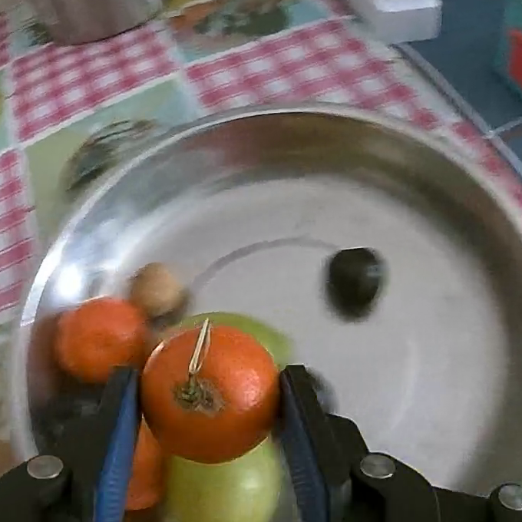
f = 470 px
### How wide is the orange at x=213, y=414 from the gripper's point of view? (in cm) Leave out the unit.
3.4

